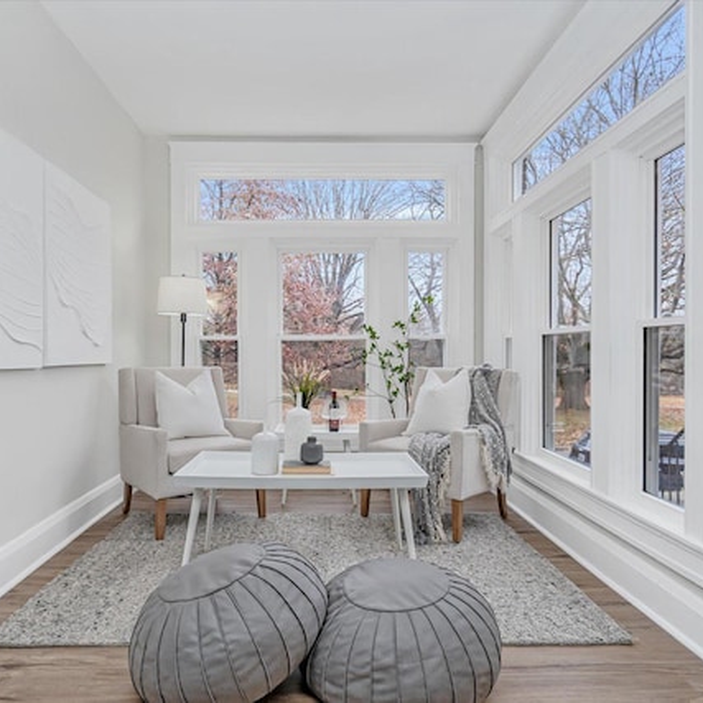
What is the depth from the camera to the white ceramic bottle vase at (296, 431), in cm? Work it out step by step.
Opposite edges: (299, 393), (297, 461)
Real span across the view ≈ 33.4 cm
Span in pixels = √((299 − 297)² + (461 − 393)²) = 68 px
Focal length ≈ 550 px
Depth = focal length × real span ÷ span in pixels = 550 × 33.4 ÷ 68 = 270.1 cm
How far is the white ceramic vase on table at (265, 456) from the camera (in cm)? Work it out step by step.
Opposite edges: (265, 430), (265, 475)
Real span across the view ≈ 20.4 cm
Span in pixels = 475 − 430 = 45 px
Depth = focal length × real span ÷ span in pixels = 550 × 20.4 ÷ 45 = 249.3 cm
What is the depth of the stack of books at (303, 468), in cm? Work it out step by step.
Opposite edges: (281, 468), (331, 468)
Real span across the view ≈ 23.2 cm
Span in pixels = 331 − 281 = 50 px
Depth = focal length × real span ÷ span in pixels = 550 × 23.2 ÷ 50 = 255.2 cm
